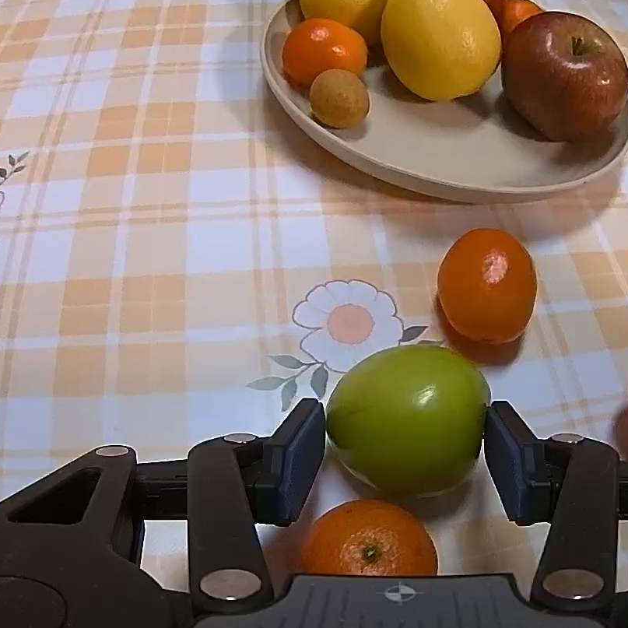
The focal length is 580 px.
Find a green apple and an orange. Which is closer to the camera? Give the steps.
Green apple: at (406, 414), depth ≈ 14.3 cm
Orange: at (489, 284), depth ≈ 19.7 cm
Comparison: 14.3 < 19.7
Closer: green apple
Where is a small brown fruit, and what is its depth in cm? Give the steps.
Pixel: (337, 94)
Edges: (309, 98), (368, 98)
Span in pixels = 368 - 309 = 59 px
Actual span ≈ 2.7 cm
Distance from the camera = focal length × actual span / span in pixels = 580 × 2.7 / 59 = 26.5 cm
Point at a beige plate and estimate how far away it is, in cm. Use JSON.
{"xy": [462, 150], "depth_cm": 27.1}
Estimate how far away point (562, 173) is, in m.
0.27
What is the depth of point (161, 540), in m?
0.15
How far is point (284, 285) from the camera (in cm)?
21.5
